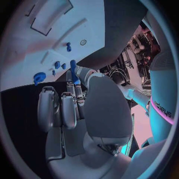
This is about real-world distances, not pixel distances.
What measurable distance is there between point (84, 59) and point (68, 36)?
0.18 m

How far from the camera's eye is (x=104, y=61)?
43.6 cm

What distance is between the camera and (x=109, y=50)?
27.5cm

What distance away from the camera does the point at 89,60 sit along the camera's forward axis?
305 mm

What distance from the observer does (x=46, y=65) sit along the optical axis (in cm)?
14.5

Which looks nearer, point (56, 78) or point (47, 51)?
point (47, 51)

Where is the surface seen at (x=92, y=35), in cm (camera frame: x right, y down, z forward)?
(1.5, -14.6, 13.3)

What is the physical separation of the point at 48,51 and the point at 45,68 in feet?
0.26

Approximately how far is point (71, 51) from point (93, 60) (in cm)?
21.8

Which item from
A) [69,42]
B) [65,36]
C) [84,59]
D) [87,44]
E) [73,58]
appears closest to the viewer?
[65,36]

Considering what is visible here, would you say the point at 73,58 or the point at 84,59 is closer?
the point at 73,58

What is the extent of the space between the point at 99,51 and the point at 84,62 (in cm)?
10.5

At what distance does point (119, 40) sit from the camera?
0.640ft

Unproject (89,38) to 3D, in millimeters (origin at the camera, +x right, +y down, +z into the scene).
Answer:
(3, -140, 136)

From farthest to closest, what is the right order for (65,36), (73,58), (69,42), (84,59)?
(84,59), (73,58), (69,42), (65,36)

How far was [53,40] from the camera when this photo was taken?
8.9 centimetres

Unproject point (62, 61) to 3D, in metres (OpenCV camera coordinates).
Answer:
(-0.109, -0.095, 0.186)

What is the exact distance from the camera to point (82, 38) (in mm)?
128

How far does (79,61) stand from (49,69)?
166mm

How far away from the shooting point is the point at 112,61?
0.53m

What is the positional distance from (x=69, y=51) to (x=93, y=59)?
0.23 metres

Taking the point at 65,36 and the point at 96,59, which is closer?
the point at 65,36

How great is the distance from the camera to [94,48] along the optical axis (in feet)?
0.69
